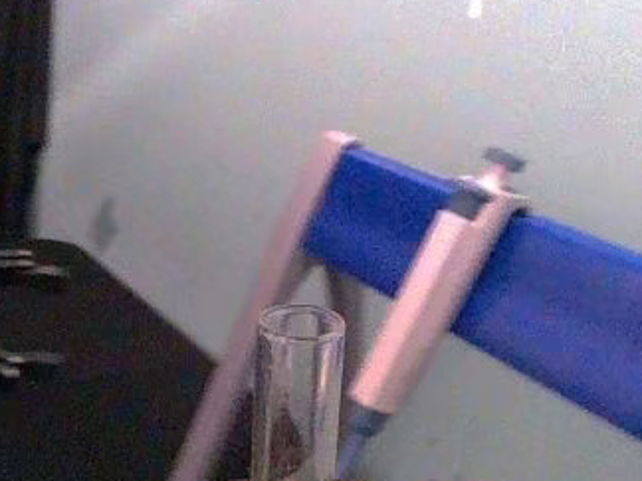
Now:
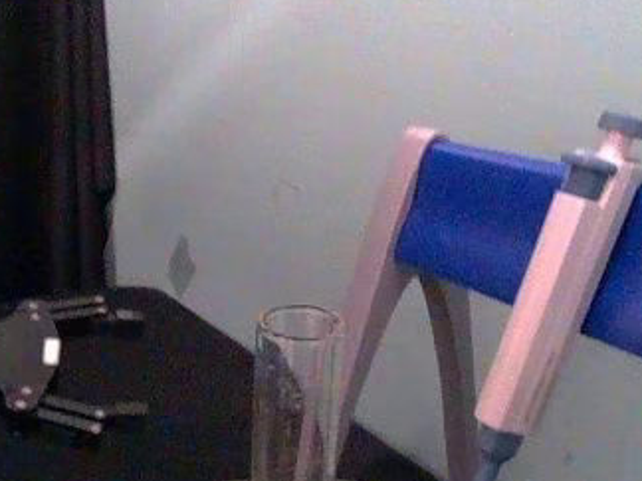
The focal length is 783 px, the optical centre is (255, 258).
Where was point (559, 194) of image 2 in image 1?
[444, 212]
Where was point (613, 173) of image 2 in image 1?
[490, 199]
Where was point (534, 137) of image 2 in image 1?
[439, 152]
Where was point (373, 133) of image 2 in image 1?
[298, 127]
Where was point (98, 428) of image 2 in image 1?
[14, 373]
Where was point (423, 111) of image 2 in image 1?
[340, 116]
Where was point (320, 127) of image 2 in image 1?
[250, 114]
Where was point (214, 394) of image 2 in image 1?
[123, 354]
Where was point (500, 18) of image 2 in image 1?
[422, 41]
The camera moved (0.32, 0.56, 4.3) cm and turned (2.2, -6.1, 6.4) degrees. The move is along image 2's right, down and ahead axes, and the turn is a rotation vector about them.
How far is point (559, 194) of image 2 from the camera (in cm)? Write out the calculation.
Match in image 1: (444, 212)
Lens distortion: small
Without the rotation = (444, 212) rotated by (-2.2, 6.1, -6.4) degrees = (529, 215)
Shift in x = 529 - 559 = -30 px
Pixels from centre = 529 - 255 = 274 px
Depth = (focal length * move right - pixels from centre * move ahead) / shift = (783 * 0.32 - 274 * 4.3) / (-30) = (250.56 - 1178.2) / (-30) = -927.64 / (-30) = 30.9 cm
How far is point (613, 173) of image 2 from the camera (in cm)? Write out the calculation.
Match in image 1: (490, 199)
Lens distortion: small
Without the rotation = (490, 199) rotated by (-2.2, 6.1, -6.4) degrees = (576, 196)
Shift in x = 576 - 613 = -37 px
Pixels from centre = 576 - 255 = 321 px
Depth = (focal length * move right - pixels from centre * move ahead) / shift = (783 * 0.32 - 321 * 4.3) / (-37) = (250.56 - 1380.3) / (-37) = -1129.74 / (-37) = 30.5 cm
